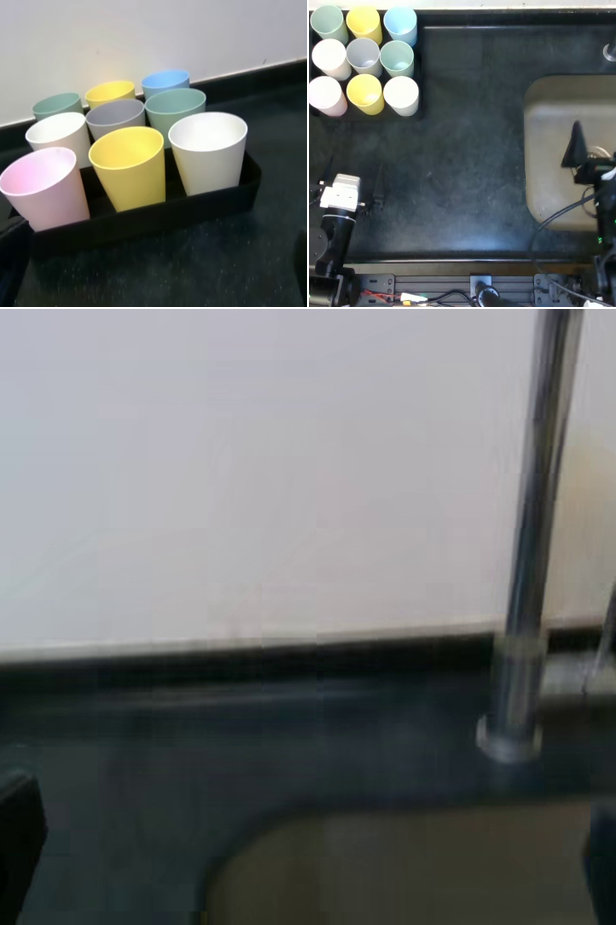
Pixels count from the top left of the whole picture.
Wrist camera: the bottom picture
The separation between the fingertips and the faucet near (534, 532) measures 30.5 cm.
